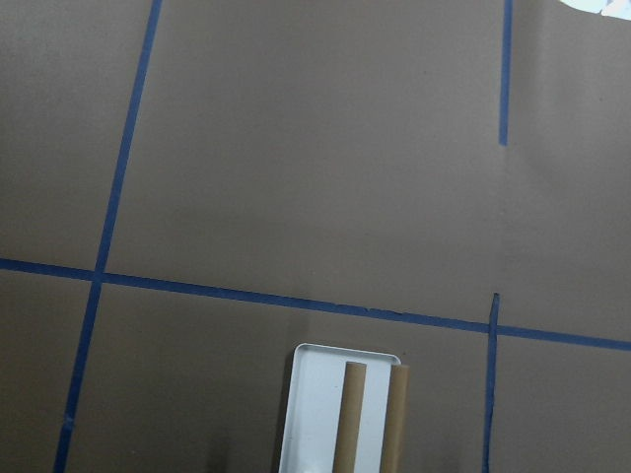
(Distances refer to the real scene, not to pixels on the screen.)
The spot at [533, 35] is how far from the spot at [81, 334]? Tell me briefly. Roughly 23.6in.
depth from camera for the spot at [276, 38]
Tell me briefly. Estimated at 20.1in.
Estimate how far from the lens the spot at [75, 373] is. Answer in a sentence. The camera is 16.8in from the spot at [75, 373].
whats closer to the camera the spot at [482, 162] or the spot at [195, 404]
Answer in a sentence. The spot at [195, 404] is closer to the camera.
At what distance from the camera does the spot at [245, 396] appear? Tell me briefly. Roughly 17.4in.
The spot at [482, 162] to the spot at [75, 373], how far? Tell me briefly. About 18.5in.
